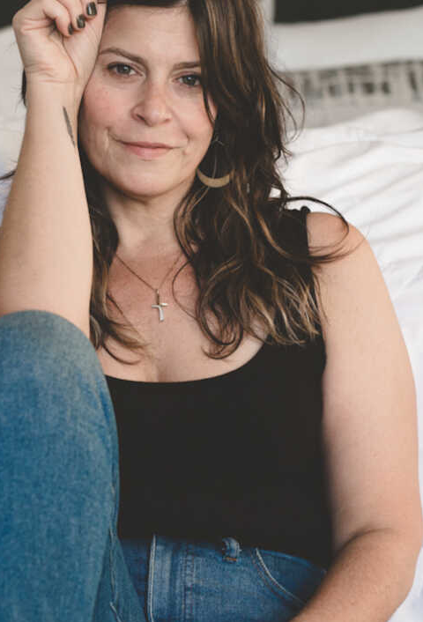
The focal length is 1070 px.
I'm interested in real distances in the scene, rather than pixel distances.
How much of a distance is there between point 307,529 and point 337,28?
199 centimetres

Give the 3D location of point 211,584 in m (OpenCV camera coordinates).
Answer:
(0.00, 0.28, 1.08)

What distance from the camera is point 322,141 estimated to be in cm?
169

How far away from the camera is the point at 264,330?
1190 millimetres

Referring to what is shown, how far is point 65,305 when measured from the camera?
3.51 feet

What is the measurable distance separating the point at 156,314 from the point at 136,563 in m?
0.30

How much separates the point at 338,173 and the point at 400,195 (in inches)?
3.8

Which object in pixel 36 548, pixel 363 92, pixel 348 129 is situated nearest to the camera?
pixel 36 548

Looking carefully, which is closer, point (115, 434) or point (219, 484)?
point (115, 434)

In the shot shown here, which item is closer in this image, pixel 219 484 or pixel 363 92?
pixel 219 484

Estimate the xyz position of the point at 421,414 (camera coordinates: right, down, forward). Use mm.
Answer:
(253, 124, 1298)

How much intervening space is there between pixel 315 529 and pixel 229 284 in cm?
29

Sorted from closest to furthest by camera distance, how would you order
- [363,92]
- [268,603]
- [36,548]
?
[36,548] < [268,603] < [363,92]

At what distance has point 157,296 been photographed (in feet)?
4.19

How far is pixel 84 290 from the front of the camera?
110 centimetres

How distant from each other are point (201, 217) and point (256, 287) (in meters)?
0.18

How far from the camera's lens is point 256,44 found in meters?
1.30

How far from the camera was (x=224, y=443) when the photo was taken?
1.12m

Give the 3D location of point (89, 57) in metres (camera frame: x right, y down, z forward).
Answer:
(-0.14, -0.30, 1.25)

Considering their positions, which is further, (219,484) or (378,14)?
(378,14)

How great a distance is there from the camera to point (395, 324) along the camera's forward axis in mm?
1198

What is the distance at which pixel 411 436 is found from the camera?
1.17m

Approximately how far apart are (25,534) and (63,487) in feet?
0.16
